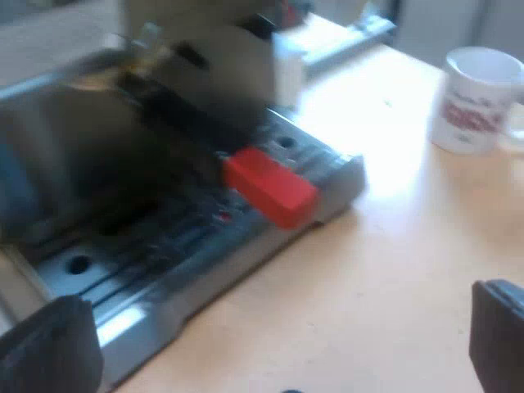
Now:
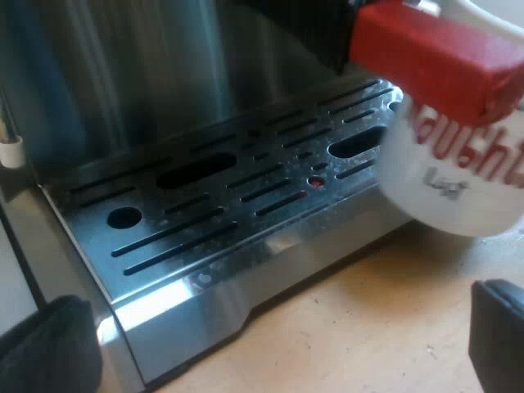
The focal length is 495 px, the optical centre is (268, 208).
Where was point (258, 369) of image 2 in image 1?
[193, 360]
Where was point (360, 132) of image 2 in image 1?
hidden
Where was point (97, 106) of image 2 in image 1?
[45, 178]
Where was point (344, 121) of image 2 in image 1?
hidden
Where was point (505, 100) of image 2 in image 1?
[301, 216]
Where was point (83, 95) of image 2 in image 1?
[33, 173]
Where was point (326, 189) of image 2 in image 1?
[231, 221]
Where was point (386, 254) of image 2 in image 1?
[281, 259]
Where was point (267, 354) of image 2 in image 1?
[198, 348]
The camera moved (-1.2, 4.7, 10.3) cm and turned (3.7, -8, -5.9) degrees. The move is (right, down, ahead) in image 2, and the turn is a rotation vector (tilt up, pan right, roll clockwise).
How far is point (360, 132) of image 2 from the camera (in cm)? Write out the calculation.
In image 1: hidden, so can't triangulate
Estimated depth ≈ 34.4 cm
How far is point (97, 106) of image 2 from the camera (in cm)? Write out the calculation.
In image 1: (45, 178)
Lens distortion: small
Corrected for the turn = (45, 178) rotated by (-3.7, 8, 5.9) degrees = (127, 193)
Disparity in y = 193 - 106 = 87 px
Pixels from centre = 193 - 208 = -15 px
Depth = (focal length * move down - pixels from centre * move ahead) / disparity = (495 * 4.7 - (-15) * 10.3) / 87 = (2326.5 - (-154.5)) / 87 = 2481 / 87 = 28.5 cm
